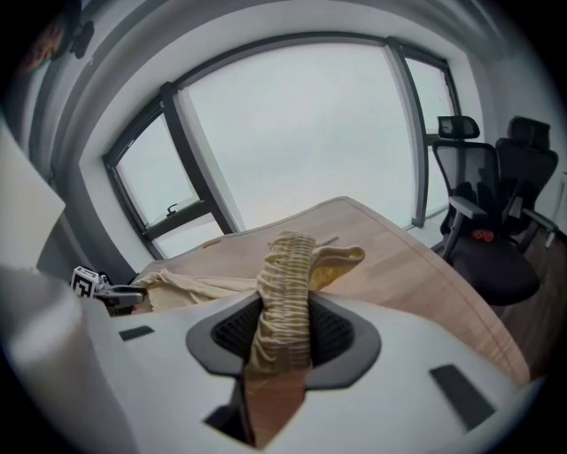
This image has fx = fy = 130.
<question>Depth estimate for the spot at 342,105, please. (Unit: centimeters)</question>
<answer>67.5</answer>
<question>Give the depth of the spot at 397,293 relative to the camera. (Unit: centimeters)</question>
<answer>16.8</answer>
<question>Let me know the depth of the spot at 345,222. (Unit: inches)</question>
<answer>16.0</answer>
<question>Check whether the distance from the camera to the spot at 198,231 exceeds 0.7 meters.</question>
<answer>Yes.</answer>
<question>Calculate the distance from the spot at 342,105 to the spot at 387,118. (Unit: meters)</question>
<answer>0.393</answer>
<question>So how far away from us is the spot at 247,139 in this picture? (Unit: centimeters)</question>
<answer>75.6</answer>
